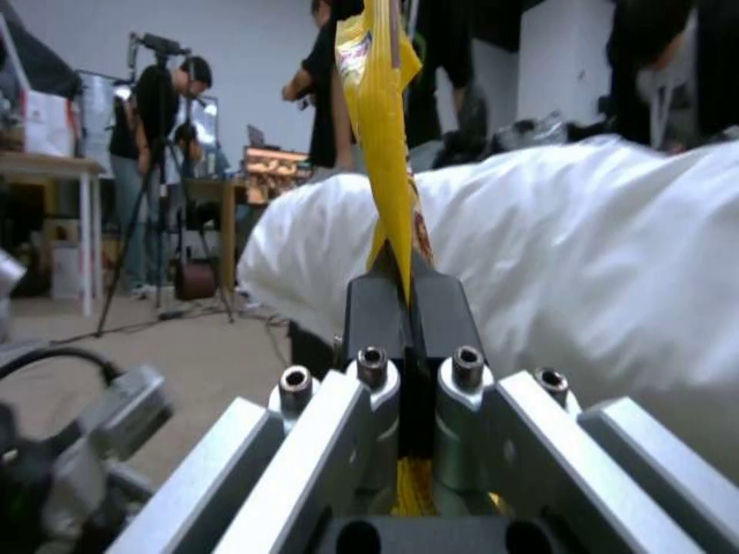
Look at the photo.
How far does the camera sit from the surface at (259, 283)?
84.5 centimetres
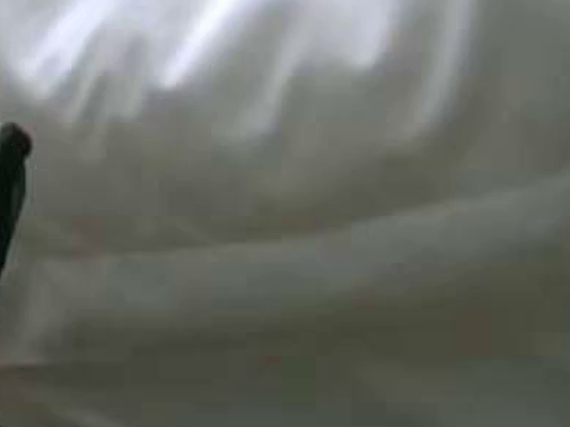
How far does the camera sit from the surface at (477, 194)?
17.1 centimetres
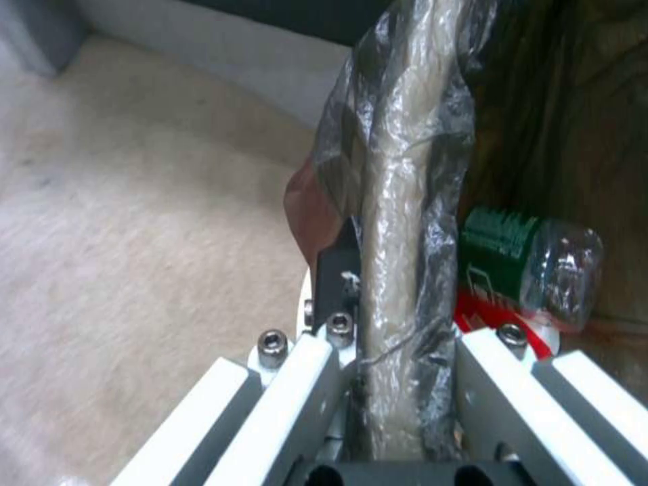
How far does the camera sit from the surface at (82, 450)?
38.8 centimetres
